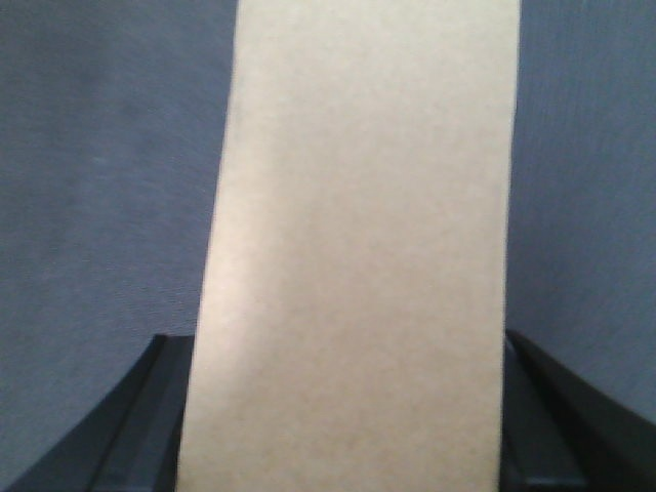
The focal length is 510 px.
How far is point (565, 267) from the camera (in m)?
0.25
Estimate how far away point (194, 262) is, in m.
0.27
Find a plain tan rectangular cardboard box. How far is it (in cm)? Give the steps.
Pixel: (346, 374)
Edges: (211, 239), (504, 252)
Span in the image = sqrt((504 - 211)**2 + (252 - 239)**2) = 293 px
True span ~ 4.6 cm
Distance = focal length * true span / span in the image = 510 * 4.6 / 293 = 8.0 cm
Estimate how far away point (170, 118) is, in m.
0.28
